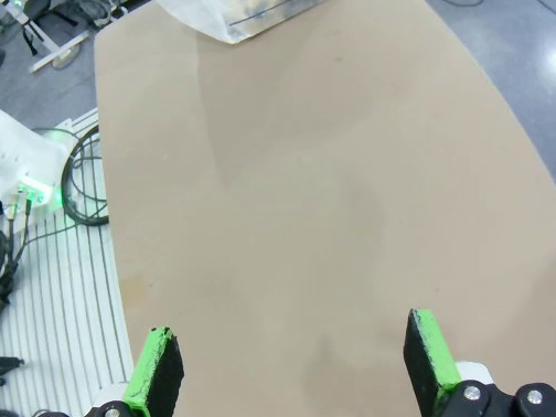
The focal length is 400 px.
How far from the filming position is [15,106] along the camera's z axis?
1.240 m

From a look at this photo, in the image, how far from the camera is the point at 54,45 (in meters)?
1.231

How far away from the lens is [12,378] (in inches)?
25.48

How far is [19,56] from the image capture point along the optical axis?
135.0 centimetres
